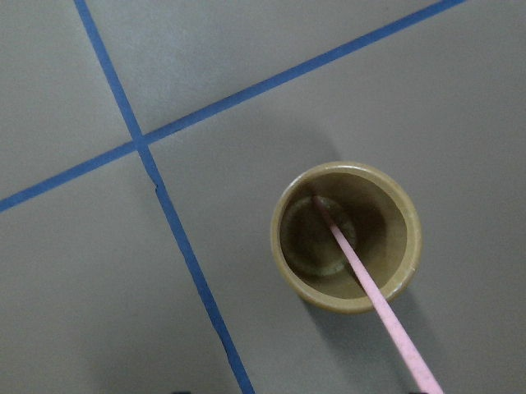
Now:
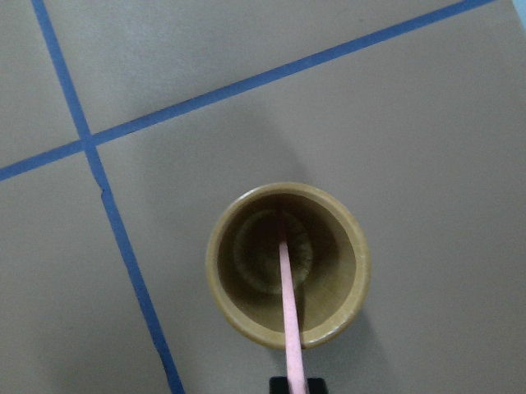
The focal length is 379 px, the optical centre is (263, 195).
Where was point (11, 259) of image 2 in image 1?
[77, 254]
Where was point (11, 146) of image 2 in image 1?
[71, 150]
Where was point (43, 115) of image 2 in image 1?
[98, 120]
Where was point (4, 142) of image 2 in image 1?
[64, 147]
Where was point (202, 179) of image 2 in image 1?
[247, 169]
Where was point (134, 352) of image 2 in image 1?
[195, 333]
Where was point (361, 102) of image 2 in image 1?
[391, 87]
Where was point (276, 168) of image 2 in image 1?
[315, 155]
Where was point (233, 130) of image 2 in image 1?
[272, 121]
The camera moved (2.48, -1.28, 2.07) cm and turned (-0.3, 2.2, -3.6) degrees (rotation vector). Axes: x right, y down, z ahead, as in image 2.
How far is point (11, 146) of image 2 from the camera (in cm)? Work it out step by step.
Match in image 1: (71, 150)
Lens distortion: small
Corrected for the turn = (71, 150) rotated by (0.3, -2.2, 3.6) degrees = (56, 134)
Shift in x = 56 - 11 = 45 px
Pixels from centre = 56 - 263 = -207 px
Depth = (focal length · move right - pixels from centre · move ahead) / shift = (379 · 2.48 - (-207) · 2.07) / 45 = (939.92 - (-428.49)) / 45 = 1368.41 / 45 = 30.4 cm
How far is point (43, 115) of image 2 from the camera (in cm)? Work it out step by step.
Match in image 1: (98, 120)
Lens distortion: small
Corrected for the turn = (98, 120) rotated by (0.3, -2.2, 3.6) degrees = (85, 106)
Shift in x = 85 - 43 = 42 px
Pixels from centre = 85 - 263 = -178 px
Depth = (focal length · move right - pixels from centre · move ahead) / shift = (379 · 2.48 - (-178) · 2.07) / 42 = (939.92 - (-368.46)) / 42 = 1308.38 / 42 = 31.2 cm
